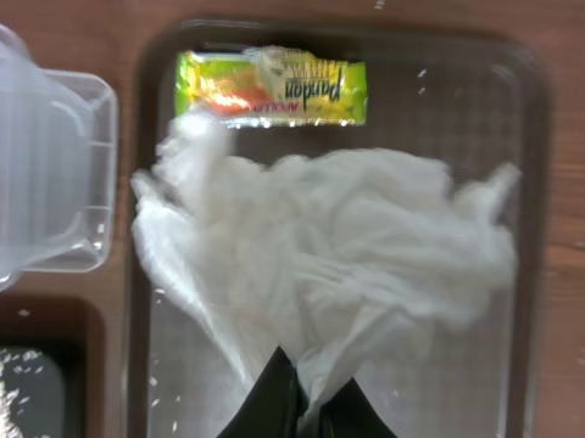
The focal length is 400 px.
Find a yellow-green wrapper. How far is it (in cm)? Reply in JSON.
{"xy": [267, 86], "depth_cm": 27.0}
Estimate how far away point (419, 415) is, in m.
0.302
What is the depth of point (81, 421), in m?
0.290
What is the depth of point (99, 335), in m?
0.290
